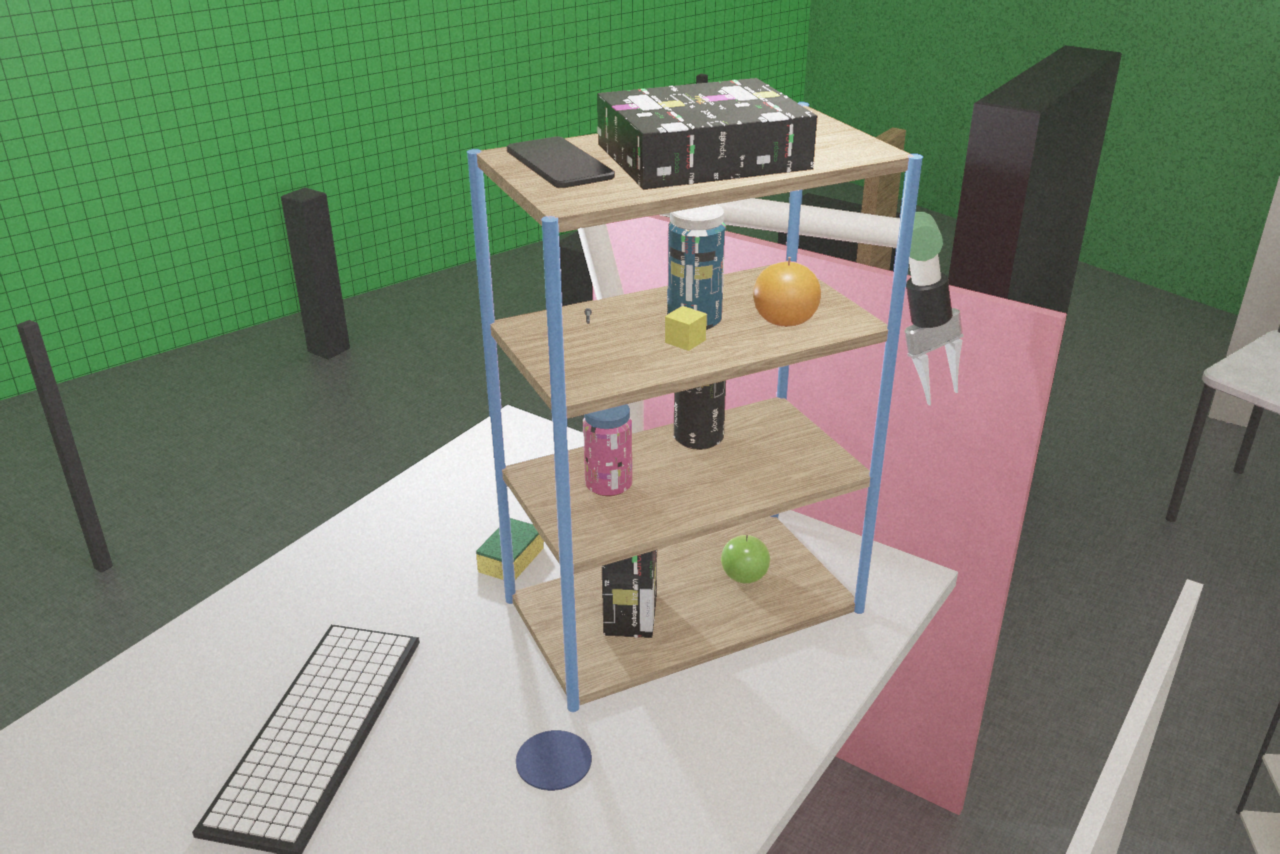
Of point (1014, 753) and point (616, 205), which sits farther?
point (1014, 753)

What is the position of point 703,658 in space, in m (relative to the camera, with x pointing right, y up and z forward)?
(0.085, -0.309, 1.522)

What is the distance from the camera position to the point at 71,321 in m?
3.817

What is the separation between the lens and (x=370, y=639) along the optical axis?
1.545 metres

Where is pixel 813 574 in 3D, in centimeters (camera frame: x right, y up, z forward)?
(25.3, -21.5, 166.3)

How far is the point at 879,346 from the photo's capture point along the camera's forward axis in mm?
1938

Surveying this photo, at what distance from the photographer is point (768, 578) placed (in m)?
1.656

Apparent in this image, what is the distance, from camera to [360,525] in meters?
1.797

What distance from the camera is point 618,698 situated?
147.2 centimetres

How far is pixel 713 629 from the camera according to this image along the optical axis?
156.2 centimetres

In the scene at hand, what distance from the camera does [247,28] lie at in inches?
149.38

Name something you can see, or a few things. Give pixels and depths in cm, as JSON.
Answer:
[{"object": "coaster", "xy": [553, 760], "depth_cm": 137.9}, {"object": "sponge", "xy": [521, 552], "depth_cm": 167.4}]

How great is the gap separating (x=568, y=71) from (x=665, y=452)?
11.419 feet

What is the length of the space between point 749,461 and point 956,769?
1080mm

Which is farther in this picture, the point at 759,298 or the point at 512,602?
the point at 512,602

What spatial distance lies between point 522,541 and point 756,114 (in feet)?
2.488

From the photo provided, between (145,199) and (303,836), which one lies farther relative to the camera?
(145,199)

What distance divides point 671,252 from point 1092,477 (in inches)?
95.26
